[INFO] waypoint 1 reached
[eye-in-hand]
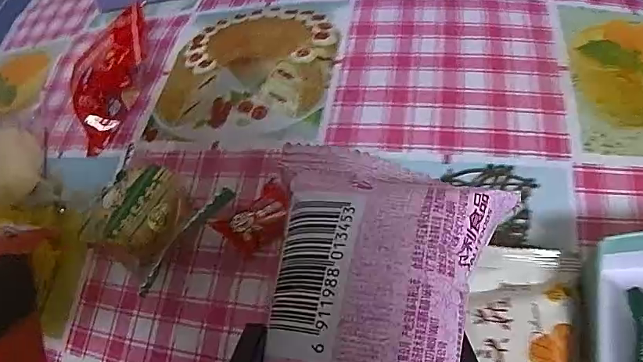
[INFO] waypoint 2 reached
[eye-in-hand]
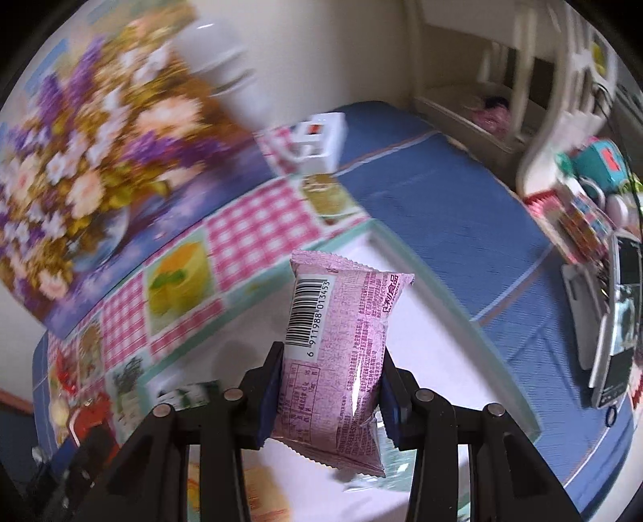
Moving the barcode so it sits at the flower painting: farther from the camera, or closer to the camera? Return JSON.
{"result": "farther"}
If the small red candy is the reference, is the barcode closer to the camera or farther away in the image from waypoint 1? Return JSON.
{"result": "closer"}
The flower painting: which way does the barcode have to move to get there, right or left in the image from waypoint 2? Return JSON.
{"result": "left"}
